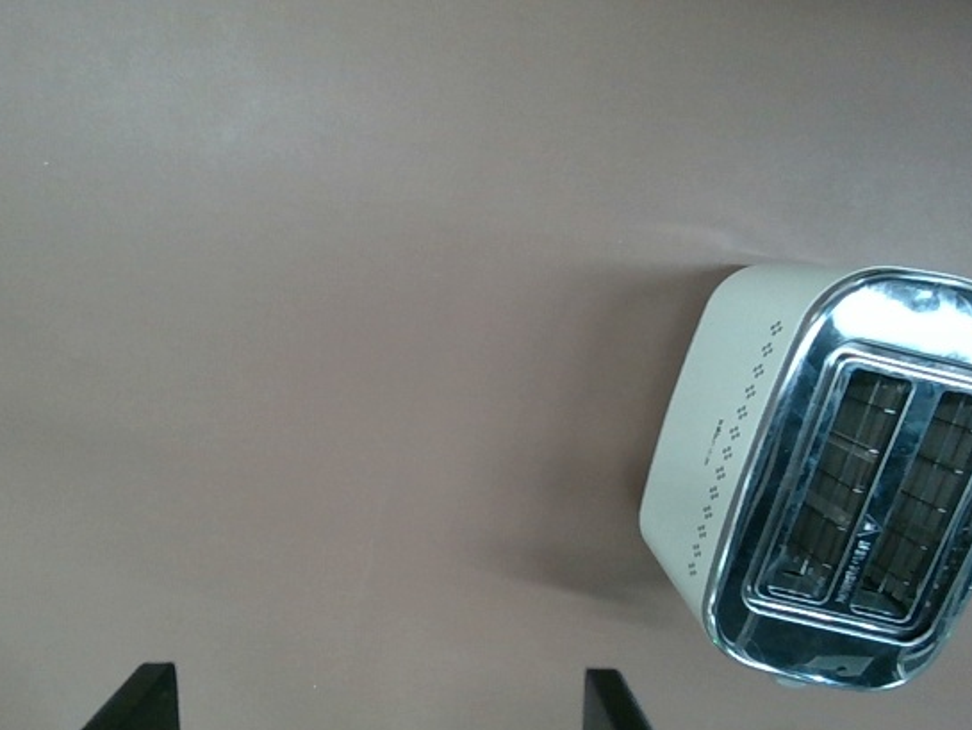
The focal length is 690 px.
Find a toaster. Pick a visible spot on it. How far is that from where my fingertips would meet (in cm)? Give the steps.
Where the fingertips would meet: at (387, 682), depth ≈ 16.4 cm
Toaster: at (817, 516), depth ≈ 41.4 cm
Ahead = object depth - fingertip depth = 41.4 - 16.4 = 25.0 cm
Right of the fingertips ≈ 24.3 cm
Down from the fingertips ≈ -0.8 cm
Straight-line distance = √(ahead² + right² + down²) = √(25.0² + 24.3² + (-0.8)²) = 34.9 cm
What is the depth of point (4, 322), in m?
0.560
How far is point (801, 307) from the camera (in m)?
0.381
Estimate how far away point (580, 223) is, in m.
0.530
